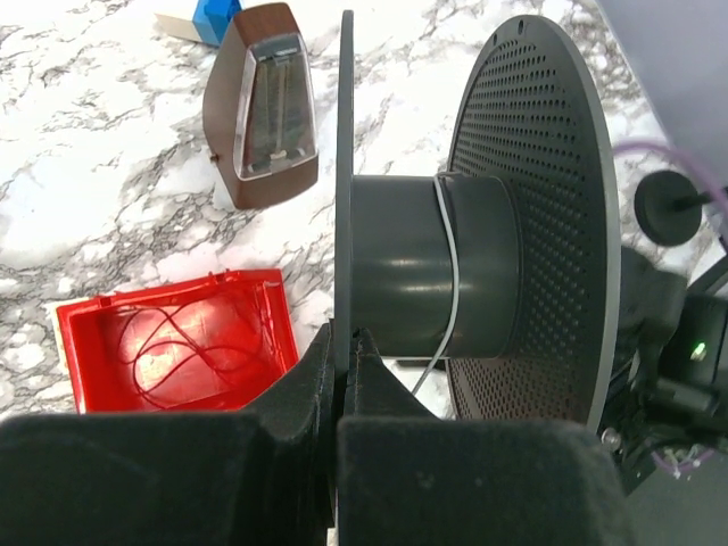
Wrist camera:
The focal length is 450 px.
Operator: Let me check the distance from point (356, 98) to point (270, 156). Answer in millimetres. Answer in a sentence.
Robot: In the real scene, point (356, 98) and point (270, 156) are separated by 170 millimetres, point to point.
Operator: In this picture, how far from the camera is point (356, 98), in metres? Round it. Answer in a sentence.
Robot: Looking through the camera, point (356, 98) is about 0.51 metres away.
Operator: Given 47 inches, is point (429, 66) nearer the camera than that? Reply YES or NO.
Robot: YES.
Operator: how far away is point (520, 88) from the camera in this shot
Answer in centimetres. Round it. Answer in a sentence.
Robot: The depth of point (520, 88) is 16 centimetres.
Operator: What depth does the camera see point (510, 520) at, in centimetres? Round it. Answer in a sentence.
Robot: Along the camera's viewing axis, point (510, 520) is 3 centimetres out.
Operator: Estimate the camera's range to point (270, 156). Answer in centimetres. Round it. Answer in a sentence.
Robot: Along the camera's viewing axis, point (270, 156) is 39 centimetres out.
